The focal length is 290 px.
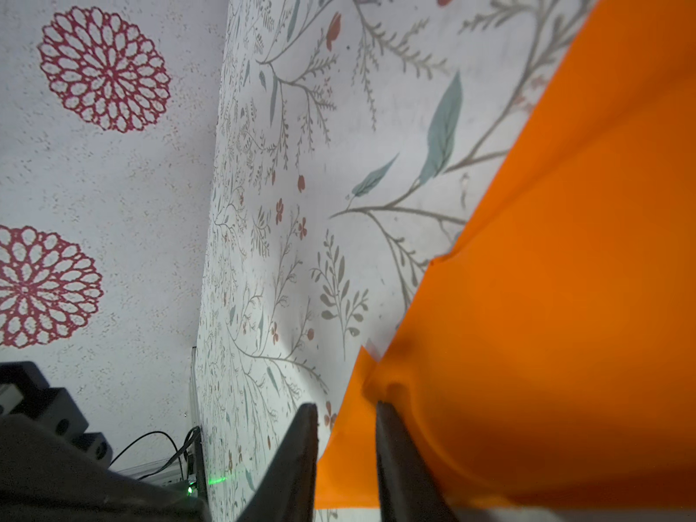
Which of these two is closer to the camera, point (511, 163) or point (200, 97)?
point (511, 163)

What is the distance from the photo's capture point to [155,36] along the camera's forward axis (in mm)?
491

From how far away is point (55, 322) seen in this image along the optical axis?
1.758 ft

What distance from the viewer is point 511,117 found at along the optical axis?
0.067 m

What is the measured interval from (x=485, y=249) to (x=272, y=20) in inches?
10.84

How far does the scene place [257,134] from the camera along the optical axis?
0.265 metres

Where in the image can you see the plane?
[587,270]

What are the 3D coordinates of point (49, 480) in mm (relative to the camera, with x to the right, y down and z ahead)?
(-95, 66, 95)

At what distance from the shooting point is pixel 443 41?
0.280 ft

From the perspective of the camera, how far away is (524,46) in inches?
2.57

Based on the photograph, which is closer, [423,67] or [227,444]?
[423,67]

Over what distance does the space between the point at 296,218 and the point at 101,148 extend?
0.531 meters

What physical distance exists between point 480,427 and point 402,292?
0.132ft

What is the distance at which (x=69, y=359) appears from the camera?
563 mm

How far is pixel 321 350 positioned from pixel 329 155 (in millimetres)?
90

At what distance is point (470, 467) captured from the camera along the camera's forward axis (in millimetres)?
71

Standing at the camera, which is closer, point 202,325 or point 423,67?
point 423,67

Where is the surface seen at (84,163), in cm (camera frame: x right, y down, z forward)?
(-44.8, -15.6, 49.2)
